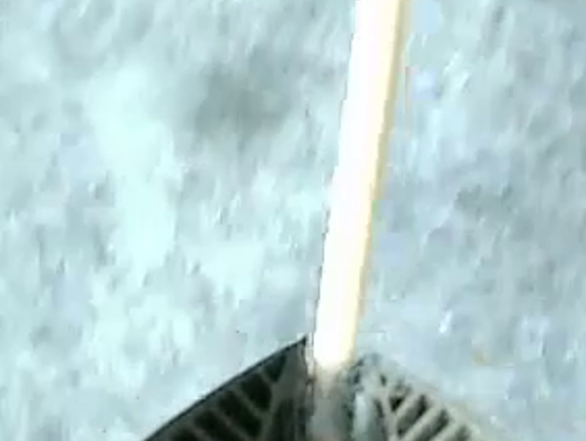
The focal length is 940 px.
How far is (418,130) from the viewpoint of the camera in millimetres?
156

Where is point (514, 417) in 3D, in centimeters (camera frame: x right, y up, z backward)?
(4.2, -3.7, -17.3)

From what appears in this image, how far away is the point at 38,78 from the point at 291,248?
5.2cm

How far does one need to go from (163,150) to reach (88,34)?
23mm

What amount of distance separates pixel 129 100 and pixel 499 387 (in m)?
0.084

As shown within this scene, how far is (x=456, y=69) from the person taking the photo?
0.496 feet

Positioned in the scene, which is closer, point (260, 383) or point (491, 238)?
point (260, 383)

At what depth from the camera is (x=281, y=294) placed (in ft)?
0.558

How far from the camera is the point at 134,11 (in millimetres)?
157

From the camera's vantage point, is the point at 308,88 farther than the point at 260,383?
Yes

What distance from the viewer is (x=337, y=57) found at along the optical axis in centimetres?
15.3

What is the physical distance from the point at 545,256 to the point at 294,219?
4.4cm

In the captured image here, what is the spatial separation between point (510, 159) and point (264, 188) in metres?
0.042

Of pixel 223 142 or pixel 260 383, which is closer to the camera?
pixel 260 383

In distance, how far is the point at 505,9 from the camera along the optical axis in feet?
0.480

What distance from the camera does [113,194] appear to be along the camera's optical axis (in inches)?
6.67

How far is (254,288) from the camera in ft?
0.560

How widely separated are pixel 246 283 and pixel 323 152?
0.029 metres

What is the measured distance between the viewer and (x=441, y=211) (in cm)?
16.1

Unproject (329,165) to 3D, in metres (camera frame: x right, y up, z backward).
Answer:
(0.006, 0.009, -0.160)

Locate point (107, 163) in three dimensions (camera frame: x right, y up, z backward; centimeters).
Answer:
(-3.2, 1.0, -16.7)
